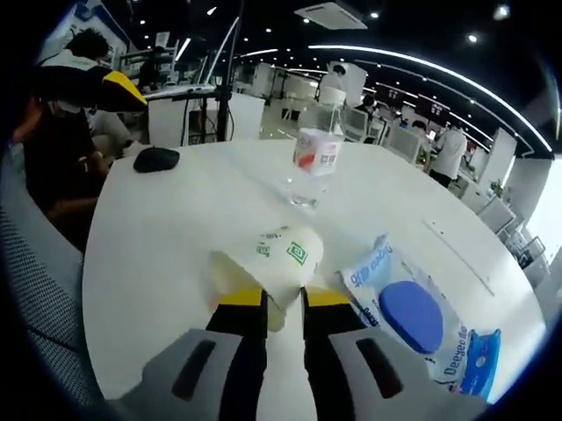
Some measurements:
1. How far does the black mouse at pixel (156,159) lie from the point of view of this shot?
11.0 in
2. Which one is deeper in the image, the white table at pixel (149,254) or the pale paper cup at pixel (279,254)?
The white table
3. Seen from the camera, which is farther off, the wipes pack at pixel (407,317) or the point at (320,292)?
The wipes pack at pixel (407,317)
